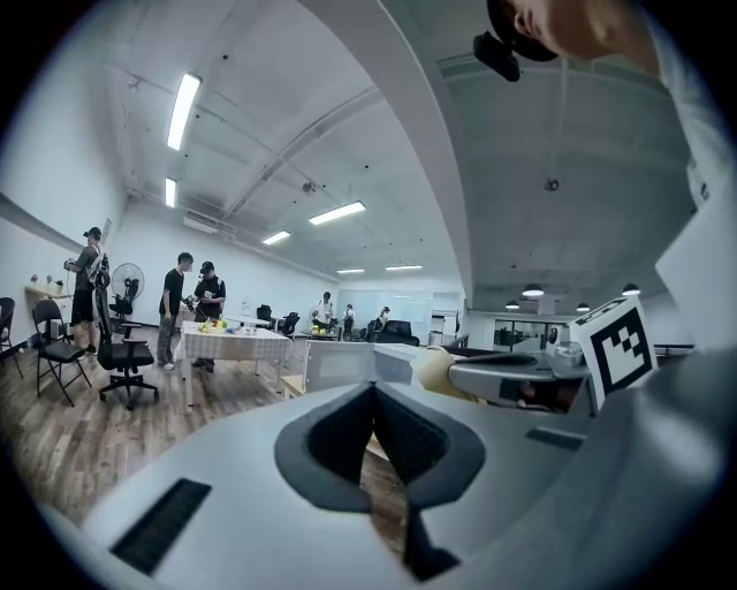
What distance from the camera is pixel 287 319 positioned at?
5.037m

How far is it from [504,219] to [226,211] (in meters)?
6.018

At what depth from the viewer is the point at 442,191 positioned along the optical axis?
113.1 centimetres

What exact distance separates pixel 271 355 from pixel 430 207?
148.69 inches

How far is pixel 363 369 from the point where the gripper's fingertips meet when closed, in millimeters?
832

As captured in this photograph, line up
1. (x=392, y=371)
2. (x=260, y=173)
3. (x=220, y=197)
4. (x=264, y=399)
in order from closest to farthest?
(x=392, y=371), (x=264, y=399), (x=260, y=173), (x=220, y=197)

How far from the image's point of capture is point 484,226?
2.789 metres

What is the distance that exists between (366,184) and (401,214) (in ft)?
3.640

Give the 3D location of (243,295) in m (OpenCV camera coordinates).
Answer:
(-3.600, 0.001, 4.411)

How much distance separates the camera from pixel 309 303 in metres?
6.132

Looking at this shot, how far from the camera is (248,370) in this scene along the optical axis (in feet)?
7.720

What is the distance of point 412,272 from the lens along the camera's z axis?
5796 millimetres

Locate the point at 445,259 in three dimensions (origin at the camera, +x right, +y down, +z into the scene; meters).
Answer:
(2.484, -1.149, 5.247)

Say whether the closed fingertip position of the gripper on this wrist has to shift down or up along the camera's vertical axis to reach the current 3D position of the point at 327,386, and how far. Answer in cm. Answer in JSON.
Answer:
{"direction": "down", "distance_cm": 37.3}

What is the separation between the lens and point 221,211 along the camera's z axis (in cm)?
331.5

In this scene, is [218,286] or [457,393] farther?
[218,286]

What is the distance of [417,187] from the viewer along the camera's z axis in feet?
9.077

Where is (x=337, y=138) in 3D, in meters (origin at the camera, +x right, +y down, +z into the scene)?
(-0.418, -2.206, 1.930)

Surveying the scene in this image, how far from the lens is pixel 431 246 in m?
4.760

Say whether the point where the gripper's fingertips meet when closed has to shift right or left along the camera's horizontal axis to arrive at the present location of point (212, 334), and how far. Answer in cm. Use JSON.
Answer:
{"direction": "left", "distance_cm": 152.6}

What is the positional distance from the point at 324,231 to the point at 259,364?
3699 mm

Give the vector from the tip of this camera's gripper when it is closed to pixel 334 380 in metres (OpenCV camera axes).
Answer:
(-0.167, 0.355, 0.663)

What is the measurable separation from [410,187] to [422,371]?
133.55 inches

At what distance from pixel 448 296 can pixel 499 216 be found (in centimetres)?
318.1

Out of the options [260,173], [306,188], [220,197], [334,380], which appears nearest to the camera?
[334,380]

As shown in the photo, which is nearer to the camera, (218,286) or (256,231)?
(218,286)

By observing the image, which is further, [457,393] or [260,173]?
[260,173]
